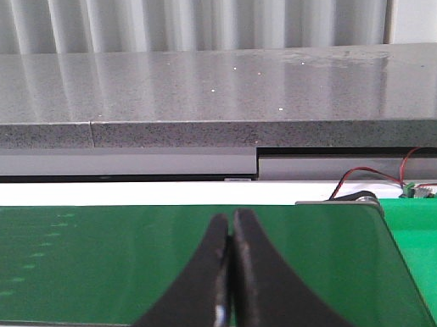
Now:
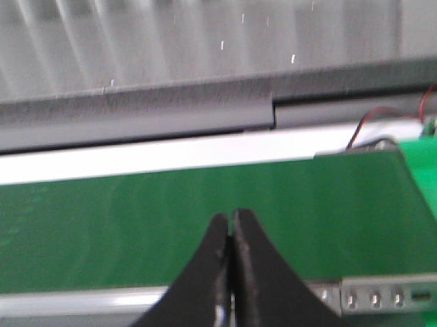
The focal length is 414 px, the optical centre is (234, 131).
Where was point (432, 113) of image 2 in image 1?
[412, 179]
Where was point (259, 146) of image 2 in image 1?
[240, 194]
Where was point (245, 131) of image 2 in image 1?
[226, 180]
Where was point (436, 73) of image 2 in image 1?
[417, 136]
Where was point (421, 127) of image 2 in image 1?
[401, 190]
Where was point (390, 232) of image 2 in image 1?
[367, 289]
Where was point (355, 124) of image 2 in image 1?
[336, 181]
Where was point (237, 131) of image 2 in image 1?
[218, 180]
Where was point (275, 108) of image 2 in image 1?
[259, 157]
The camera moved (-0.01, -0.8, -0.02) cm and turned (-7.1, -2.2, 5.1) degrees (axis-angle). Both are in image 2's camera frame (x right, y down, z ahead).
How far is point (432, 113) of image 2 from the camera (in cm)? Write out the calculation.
In image 1: (412, 179)
Lens distortion: small
Corrected for the turn = (412, 179) rotated by (7.1, 2.2, -5.1) degrees = (432, 111)
Shift in y = 111 - 113 = -2 px, too small to triangulate
Depth ~ 53.5 cm
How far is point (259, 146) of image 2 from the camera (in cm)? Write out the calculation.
In image 1: (240, 194)
Lens distortion: small
Corrected for the turn = (240, 194) rotated by (7.1, 2.2, -5.1) degrees = (259, 141)
Shift in y = 141 - 146 = -5 px, too small to triangulate
Depth ~ 55.2 cm
